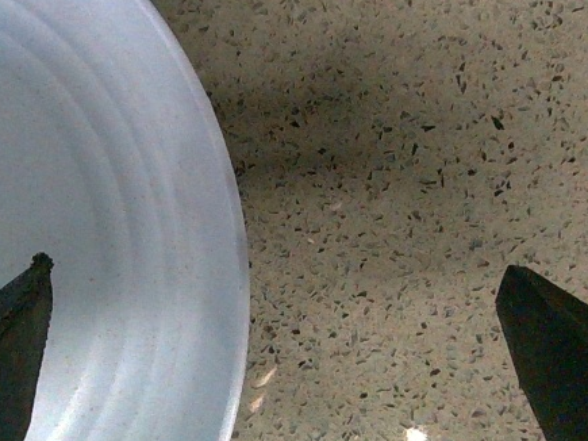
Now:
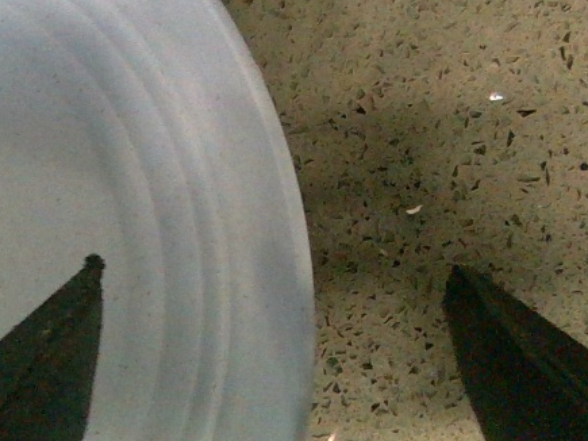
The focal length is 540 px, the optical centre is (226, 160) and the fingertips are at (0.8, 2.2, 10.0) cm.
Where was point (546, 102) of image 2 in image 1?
[444, 119]
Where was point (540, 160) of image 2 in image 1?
[437, 167]
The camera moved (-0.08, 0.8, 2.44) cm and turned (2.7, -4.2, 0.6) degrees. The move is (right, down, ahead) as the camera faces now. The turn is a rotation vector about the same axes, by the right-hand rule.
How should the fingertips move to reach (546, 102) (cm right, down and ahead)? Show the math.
Same point in image 1: (444, 119)
Lens distortion: small
Corrected for the turn = (444, 119) rotated by (-2.7, 4.2, -0.6) degrees = (491, 141)
Shift in x = 491 - 546 = -55 px
Pixels from centre = 491 - 226 = 265 px
Depth = (focal length * move right - pixels from centre * move ahead) / shift = (540 * (-0.08) - 265 * 2.44) / (-55) = (-43.2 - 646.6) / (-55) = -689.8 / (-55) = 12.5 cm
Right of the camera = (x - centre x) * depth / focal length = (546 - 226) * 12.5 / 540 = 7.4 cm
Down from the camera = (y - centre y) * depth / focal length = (102 - 160) * 12.5 / 540 = -1.3 cm
From the fingertips = (right, down, depth) - fingertips = (7.4, -1.3, 12.5) - (0.8, 2.2, 10.0) = (6.6, -3.5, 2.5) cm
Would closing now pinch that exact spot? no
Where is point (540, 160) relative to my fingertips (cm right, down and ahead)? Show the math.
Same point in image 1: (437, 167)
Lens distortion: small
Corrected for the turn = (437, 167) rotated by (-2.7, 4.2, -0.6) degrees = (485, 191)
Shift in x = 485 - 540 = -55 px
Pixels from centre = 485 - 226 = 259 px
Depth = (focal length * move right - pixels from centre * move ahead) / shift = (540 * (-0.08) - 259 * 2.44) / (-55) = (-43.2 - 631.96) / (-55) = -675.16 / (-55) = 12.3 cm
Right of the camera = (x - centre x) * depth / focal length = (540 - 226) * 12.3 / 540 = 7.2 cm
Down from the camera = (y - centre y) * depth / focal length = (160 - 160) * 12.3 / 540 = 0.0 cm
From the fingertips = (right, down, depth) - fingertips = (7.2, 0.0, 12.3) - (0.8, 2.2, 10.0) = (6.4, -2.2, 2.3) cm
Would closing now pinch that exact spot? no
